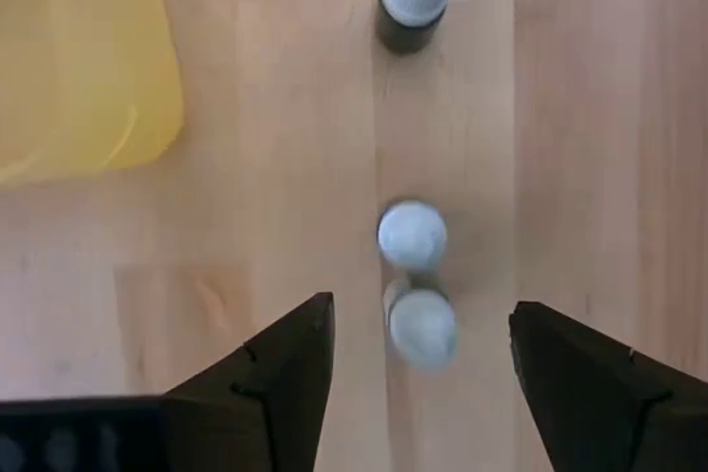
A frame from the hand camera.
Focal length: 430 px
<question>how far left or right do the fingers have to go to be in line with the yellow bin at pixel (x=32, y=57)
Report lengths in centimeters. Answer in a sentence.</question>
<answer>Lining my fingers up with the yellow bin at pixel (x=32, y=57) takes a sideways move of 12 cm to the left.</answer>
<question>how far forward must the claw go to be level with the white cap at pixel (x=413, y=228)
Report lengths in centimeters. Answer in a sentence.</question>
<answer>To be level with the white cap at pixel (x=413, y=228), the gripper must still advance 1 cm.</answer>
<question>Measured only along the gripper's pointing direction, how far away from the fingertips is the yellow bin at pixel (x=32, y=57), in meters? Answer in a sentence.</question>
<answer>The fingertips would draw level with the yellow bin at pixel (x=32, y=57) after a forward move of 0.04 m.</answer>
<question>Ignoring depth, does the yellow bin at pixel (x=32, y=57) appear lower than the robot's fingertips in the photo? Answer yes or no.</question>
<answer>No.</answer>
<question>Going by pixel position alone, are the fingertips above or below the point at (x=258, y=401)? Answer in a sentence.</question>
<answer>The fingertips appear above the point at (x=258, y=401) in the frame.</answer>
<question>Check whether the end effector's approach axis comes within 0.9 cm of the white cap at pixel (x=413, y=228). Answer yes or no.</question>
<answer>No</answer>
